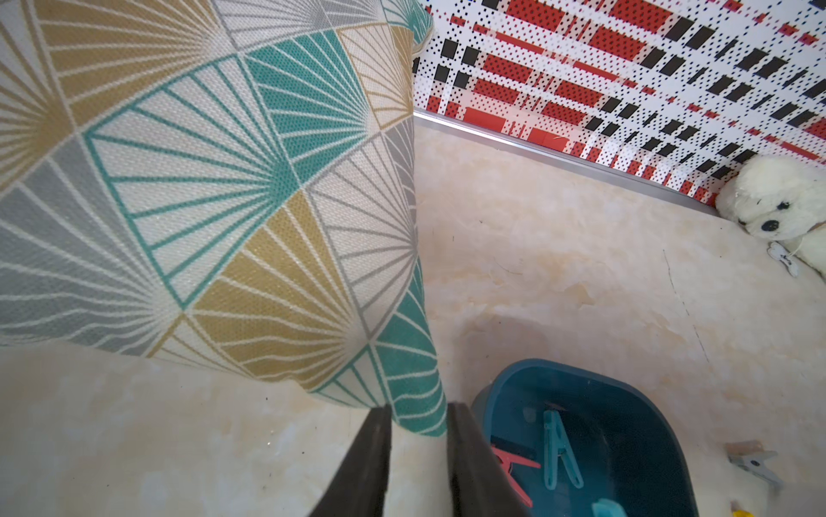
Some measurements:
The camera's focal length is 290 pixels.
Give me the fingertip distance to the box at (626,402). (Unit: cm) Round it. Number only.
25
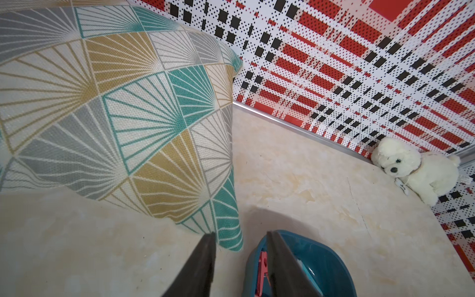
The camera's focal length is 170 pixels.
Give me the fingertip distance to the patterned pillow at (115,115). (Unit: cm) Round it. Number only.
15
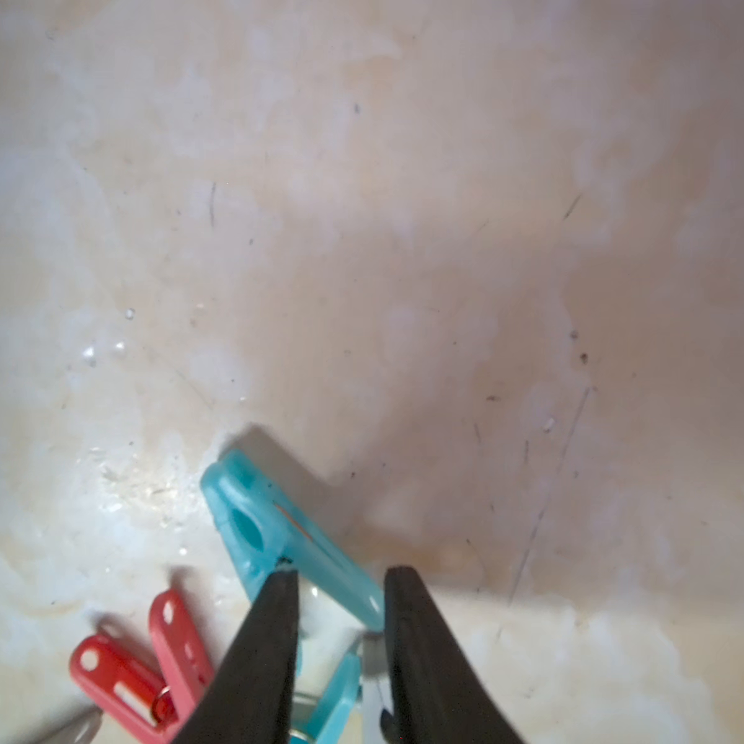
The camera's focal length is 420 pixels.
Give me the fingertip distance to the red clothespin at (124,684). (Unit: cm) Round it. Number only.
7
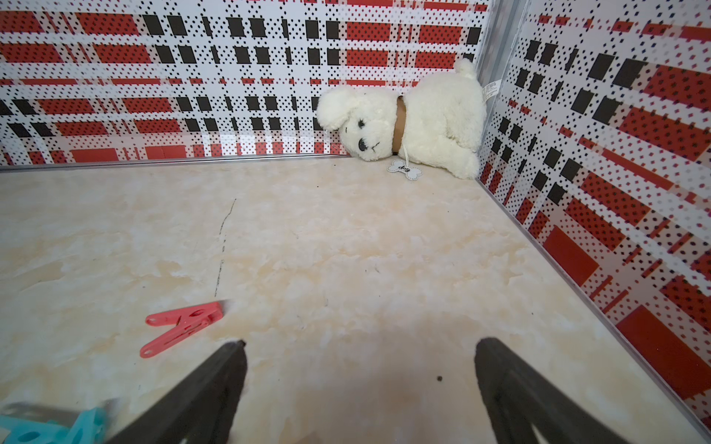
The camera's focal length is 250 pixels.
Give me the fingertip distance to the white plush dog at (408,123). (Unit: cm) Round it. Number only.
37
